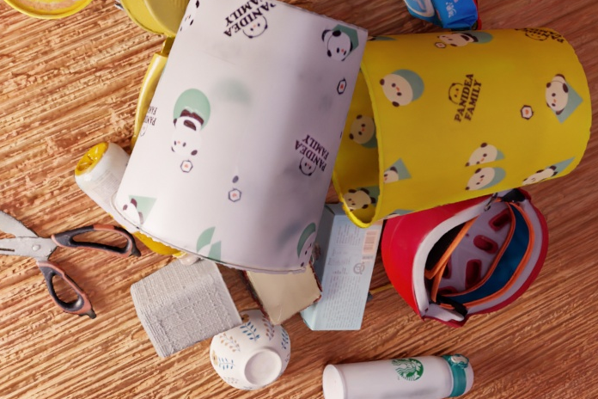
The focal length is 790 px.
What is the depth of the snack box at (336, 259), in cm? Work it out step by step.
Edges: (340, 204), (313, 330)
Real span ≈ 17.7 cm
Span in pixels = √((340 - 313)² + (330 - 204)²) = 129 px
Distance from the camera = focal length × real span / span in pixels = 790 × 17.7 / 129 = 108.4 cm
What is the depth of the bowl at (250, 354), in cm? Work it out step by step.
Edges: (221, 379), (281, 326)
Real span ≈ 10.9 cm
Span in pixels = √((281 - 221)² + (379 - 326)²) = 80 px
Distance from the camera = focal length × real span / span in pixels = 790 × 10.9 / 80 = 107.6 cm
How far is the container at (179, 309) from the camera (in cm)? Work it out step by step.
Edges: (140, 322), (225, 284)
Real span ≈ 11.8 cm
Span in pixels = √((225 - 140)² + (322 - 284)²) = 93 px
Distance from the camera = focal length × real span / span in pixels = 790 × 11.8 / 93 = 100.2 cm
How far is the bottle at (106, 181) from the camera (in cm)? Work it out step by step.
Edges: (86, 151), (195, 261)
Real span ≈ 18.9 cm
Span in pixels = √((195 - 86)² + (261 - 151)²) = 155 px
Distance from the camera = focal length × real span / span in pixels = 790 × 18.9 / 155 = 96.3 cm
